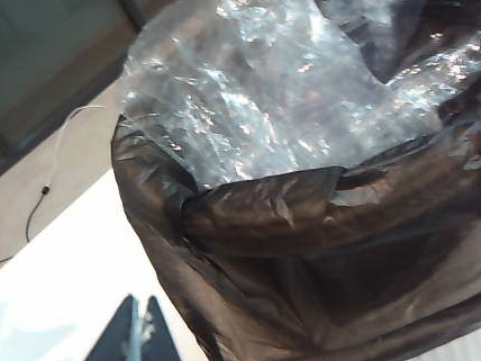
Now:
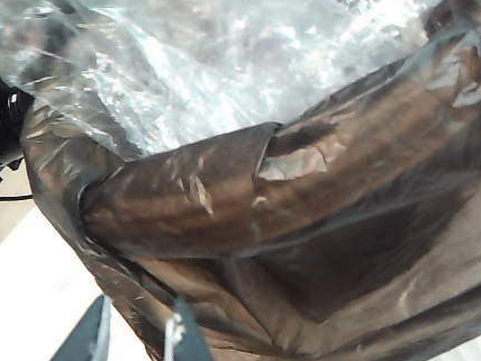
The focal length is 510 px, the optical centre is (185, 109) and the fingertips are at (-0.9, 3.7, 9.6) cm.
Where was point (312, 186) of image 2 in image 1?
[367, 212]
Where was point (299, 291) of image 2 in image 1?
[333, 298]
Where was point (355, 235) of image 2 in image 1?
[381, 257]
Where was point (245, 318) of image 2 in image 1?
[290, 315]
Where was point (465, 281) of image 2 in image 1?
[458, 297]
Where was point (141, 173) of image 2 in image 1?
[236, 193]
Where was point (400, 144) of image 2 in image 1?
[428, 190]
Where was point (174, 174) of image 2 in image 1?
[264, 196]
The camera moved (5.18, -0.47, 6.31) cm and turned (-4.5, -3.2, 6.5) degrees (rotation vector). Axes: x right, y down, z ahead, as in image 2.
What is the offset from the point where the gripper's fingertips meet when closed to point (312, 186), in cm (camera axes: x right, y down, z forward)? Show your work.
Match in image 1: (367, 212)
Lens distortion: small
With the camera's turn undone = (367, 212) rotated by (4.5, 3.2, -6.5) degrees = (406, 150)
Shift in x = 406 - 312 = 94 px
Pixels from centre = 406 - 185 = 221 px
Depth = (focal length · move right - pixels from centre · move ahead) / shift = (510 · 5.18 - 221 · 6.31) / 94 = (2641.8 - 1394.51) / 94 = 1247.29 / 94 = 13.3 cm
Right of the camera = (x - centre x) · depth / focal length = (312 - 185) · 13.3 / 510 = 3.3 cm
Down from the camera = (y - centre y) · depth / focal length = (186 - 109) · 13.3 / 510 = 2.0 cm
Offset = (right, down, depth) - fingertips = (3.3, 2.0, 13.3) - (-0.9, 3.7, 9.6) = (4.2, -1.7, 3.7) cm
Between the fingers? no
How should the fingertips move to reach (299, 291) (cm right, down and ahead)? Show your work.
Match in image 1: (333, 298)
Lens distortion: small
With the camera's turn undone = (333, 298) rotated by (4.5, 3.2, -6.5) degrees = (379, 238)
Shift in x = 379 - 299 = 80 px
Pixels from centre = 379 - 185 = 194 px
Depth = (focal length · move right - pixels from centre · move ahead) / shift = (510 · 5.18 - 194 · 6.31) / 80 = (2641.8 - 1224.14) / 80 = 1417.66 / 80 = 17.7 cm
Right of the camera = (x - centre x) · depth / focal length = (299 - 185) · 17.7 / 510 = 4.0 cm
Down from the camera = (y - centre y) · depth / focal length = (291 - 109) · 17.7 / 510 = 6.3 cm
Offset = (right, down, depth) - fingertips = (4.0, 6.3, 17.7) - (-0.9, 3.7, 9.6) = (4.9, 2.6, 8.1) cm
Between the fingers? no
